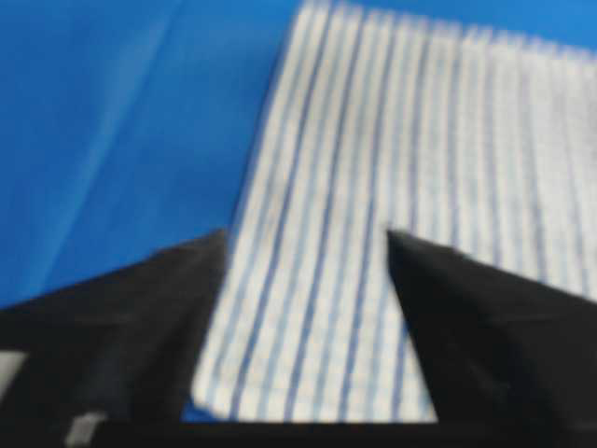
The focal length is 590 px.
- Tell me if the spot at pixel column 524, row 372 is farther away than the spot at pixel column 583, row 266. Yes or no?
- no
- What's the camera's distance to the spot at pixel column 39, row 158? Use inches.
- 14.7 inches
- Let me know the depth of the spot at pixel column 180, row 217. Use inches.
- 14.1 inches
